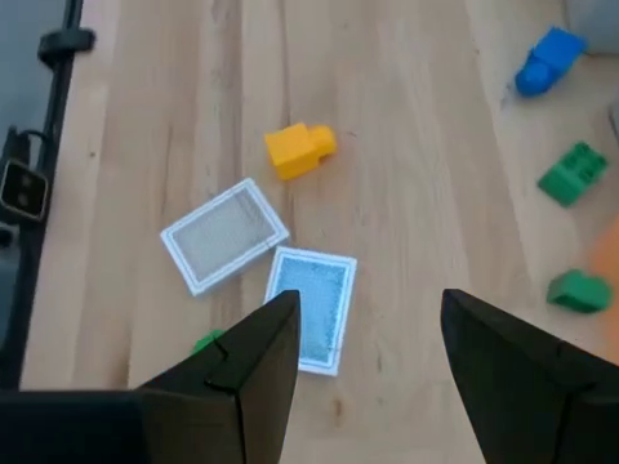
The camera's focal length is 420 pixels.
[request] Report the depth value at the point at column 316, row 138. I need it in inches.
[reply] Approximately 14.1 inches.
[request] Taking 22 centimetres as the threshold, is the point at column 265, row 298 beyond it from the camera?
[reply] Yes.
